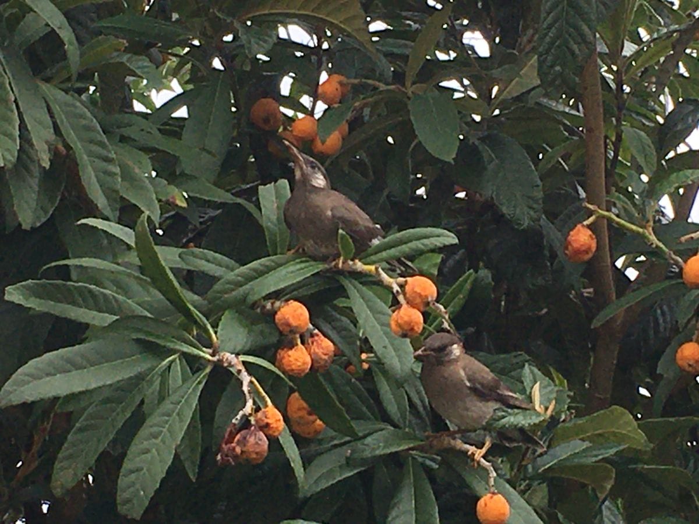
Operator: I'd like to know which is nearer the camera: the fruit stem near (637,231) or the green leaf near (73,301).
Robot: The green leaf, it seems.
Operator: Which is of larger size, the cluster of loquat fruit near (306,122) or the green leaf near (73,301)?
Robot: Larger one: the green leaf.
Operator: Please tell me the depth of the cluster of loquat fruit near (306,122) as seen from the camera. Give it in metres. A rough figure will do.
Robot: Estimated at 2.3 m.
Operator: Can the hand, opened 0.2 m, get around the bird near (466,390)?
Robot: yes
